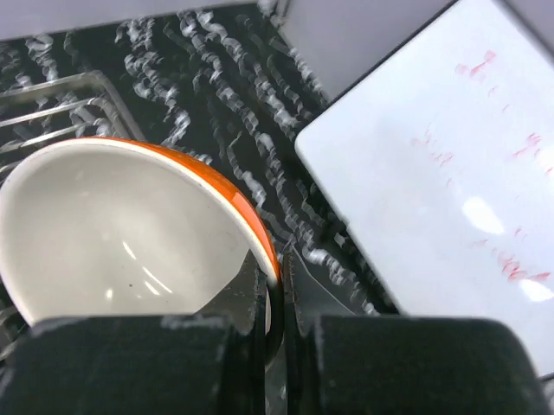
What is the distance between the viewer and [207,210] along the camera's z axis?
14.0 cm

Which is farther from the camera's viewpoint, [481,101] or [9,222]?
[481,101]

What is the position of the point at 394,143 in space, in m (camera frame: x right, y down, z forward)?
(0.145, -0.086, 0.431)

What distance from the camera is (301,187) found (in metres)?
0.501

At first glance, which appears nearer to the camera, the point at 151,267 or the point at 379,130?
the point at 151,267

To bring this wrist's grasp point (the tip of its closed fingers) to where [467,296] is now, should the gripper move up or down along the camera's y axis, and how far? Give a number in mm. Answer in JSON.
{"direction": "down", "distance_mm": 82}

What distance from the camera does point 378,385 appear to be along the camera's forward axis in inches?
1.37

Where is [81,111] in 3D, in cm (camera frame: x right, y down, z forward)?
(-26.8, -13.4, 45.3)

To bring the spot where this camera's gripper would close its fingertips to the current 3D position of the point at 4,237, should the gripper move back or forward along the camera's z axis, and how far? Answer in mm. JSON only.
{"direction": "back", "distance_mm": 28}

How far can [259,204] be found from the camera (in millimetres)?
472

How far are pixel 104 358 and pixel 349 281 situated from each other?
1.487 ft

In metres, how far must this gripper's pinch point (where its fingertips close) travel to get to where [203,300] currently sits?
0.041

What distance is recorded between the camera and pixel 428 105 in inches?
16.24

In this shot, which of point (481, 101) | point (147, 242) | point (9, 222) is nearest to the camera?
point (9, 222)

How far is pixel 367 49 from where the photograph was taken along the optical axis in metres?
0.552

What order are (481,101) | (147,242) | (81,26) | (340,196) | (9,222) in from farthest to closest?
(81,26) > (340,196) > (481,101) > (147,242) > (9,222)

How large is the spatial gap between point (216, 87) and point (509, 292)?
48.4 cm

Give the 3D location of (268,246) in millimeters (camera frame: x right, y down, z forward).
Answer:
(-4, 12, 112)

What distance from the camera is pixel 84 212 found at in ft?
0.453

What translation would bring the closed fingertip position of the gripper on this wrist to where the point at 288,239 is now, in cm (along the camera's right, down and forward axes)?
(1.3, 1.9, 31.4)

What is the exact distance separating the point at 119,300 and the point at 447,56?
43.2cm

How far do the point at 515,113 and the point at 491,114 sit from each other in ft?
0.077

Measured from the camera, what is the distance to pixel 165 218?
14.7cm

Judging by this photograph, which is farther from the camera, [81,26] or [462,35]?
[81,26]

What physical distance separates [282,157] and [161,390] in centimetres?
49.2

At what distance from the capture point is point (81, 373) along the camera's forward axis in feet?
0.101

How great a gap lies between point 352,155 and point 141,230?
1.160ft
